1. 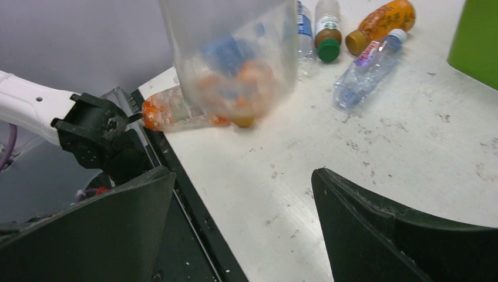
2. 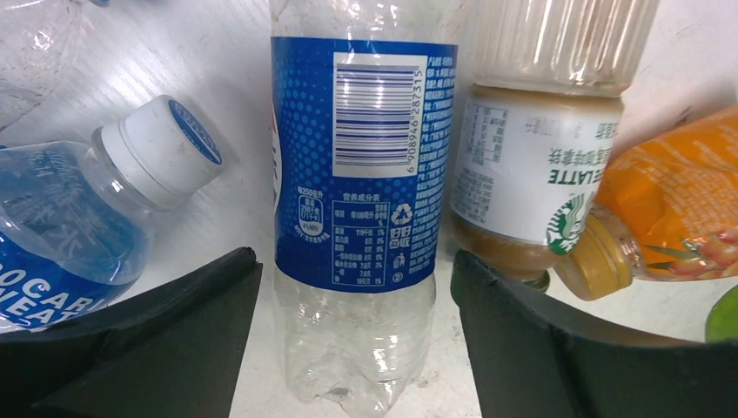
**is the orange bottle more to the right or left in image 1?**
right

